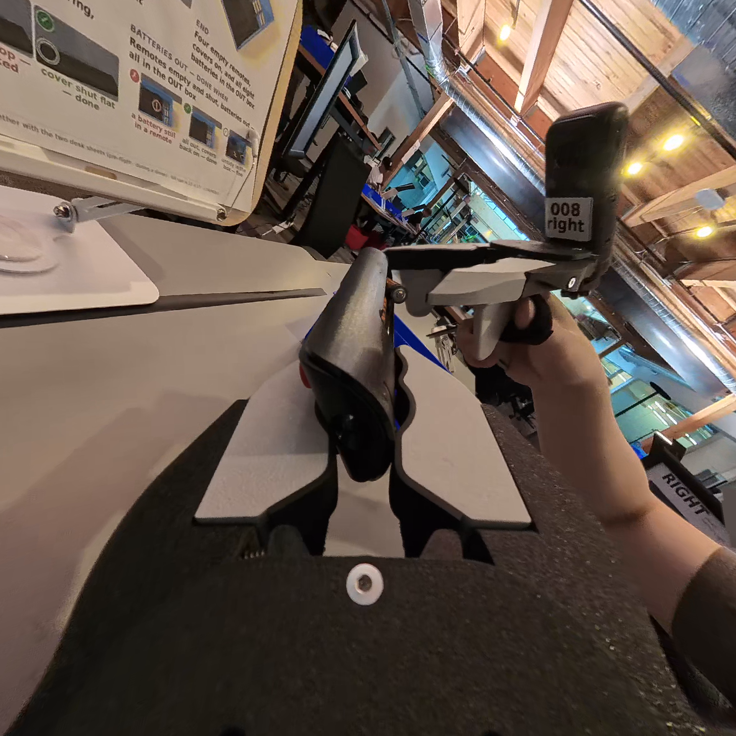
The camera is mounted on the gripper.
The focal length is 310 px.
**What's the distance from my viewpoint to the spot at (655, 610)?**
30.4 cm from the camera.

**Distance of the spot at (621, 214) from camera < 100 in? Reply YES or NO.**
NO

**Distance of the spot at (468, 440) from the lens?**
Its depth is about 8.2 cm.

